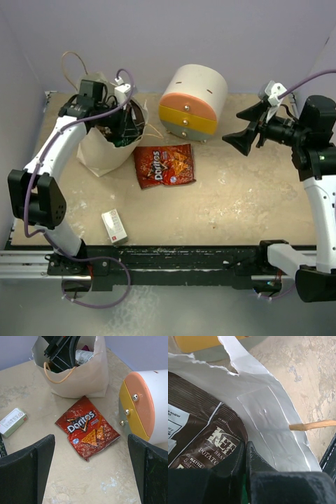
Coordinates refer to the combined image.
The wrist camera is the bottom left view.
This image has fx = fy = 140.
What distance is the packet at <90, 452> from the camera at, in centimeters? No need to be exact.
Its depth is about 50 cm.
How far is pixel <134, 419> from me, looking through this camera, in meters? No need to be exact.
That's 0.41 m.
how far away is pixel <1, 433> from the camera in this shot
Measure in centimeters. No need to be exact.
54 cm or so.
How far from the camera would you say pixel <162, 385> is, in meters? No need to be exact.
Roughly 0.34 m from the viewpoint.
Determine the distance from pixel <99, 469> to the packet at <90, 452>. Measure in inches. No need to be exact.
About 3 in apart.
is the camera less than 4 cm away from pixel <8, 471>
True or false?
false
